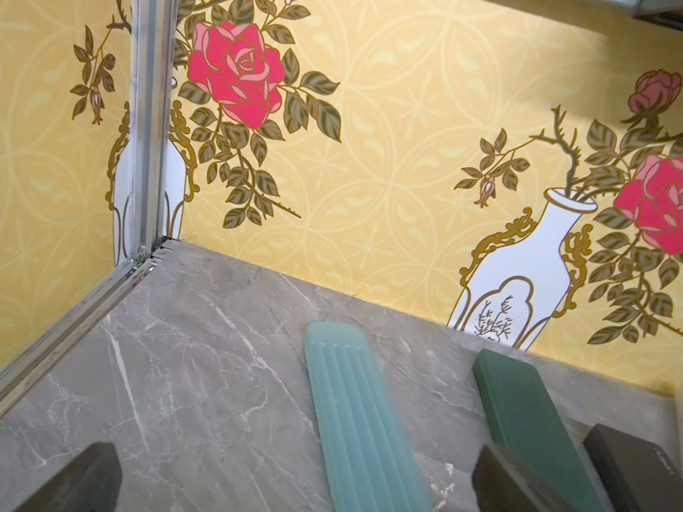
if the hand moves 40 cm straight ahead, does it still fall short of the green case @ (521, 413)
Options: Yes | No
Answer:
No
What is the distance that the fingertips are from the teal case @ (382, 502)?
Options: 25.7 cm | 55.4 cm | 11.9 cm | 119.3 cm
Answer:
25.7 cm
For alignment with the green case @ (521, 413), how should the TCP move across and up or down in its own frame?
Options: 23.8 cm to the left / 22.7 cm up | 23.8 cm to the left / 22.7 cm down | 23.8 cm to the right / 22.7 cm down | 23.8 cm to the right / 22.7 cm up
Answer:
23.8 cm to the right / 22.7 cm down
